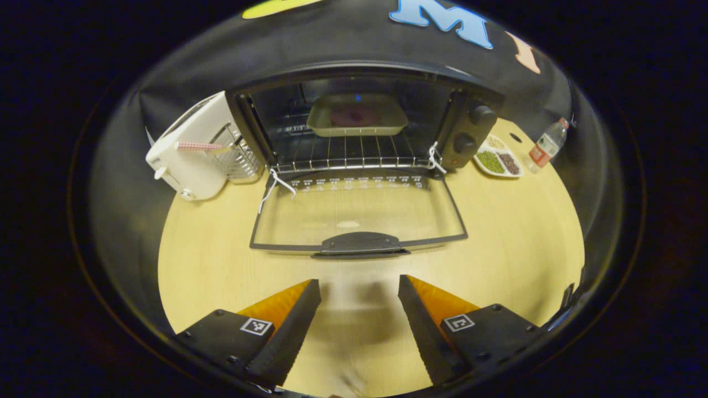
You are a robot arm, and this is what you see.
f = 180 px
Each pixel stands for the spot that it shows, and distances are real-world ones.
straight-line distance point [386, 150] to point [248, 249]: 0.283m
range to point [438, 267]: 0.204m
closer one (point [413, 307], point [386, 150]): point [413, 307]
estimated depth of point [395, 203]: 0.261m
